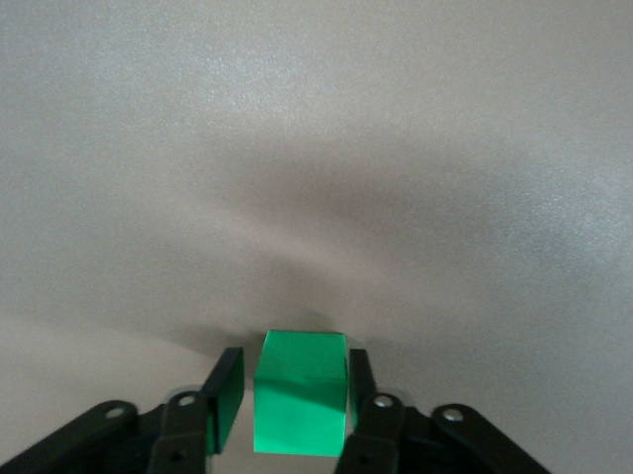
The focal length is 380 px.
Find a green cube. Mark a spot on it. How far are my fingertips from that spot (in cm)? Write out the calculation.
Where the fingertips would meet: pixel (295, 385), depth ~ 16.4 cm
Green cube: pixel (302, 369), depth ~ 14.1 cm
Ahead = object depth - fingertip depth = 14.1 - 16.4 = -2.3 cm
Right of the fingertips ~ 0.4 cm
Down from the fingertips ~ -1.5 cm
Total distance = sqrt(ahead**2 + right**2 + down**2) = sqrt((-2.3)**2 + 0.4**2 + (-1.5)**2) = 2.8 cm
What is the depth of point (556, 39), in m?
0.130
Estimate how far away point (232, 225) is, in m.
0.151
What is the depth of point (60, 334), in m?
0.167
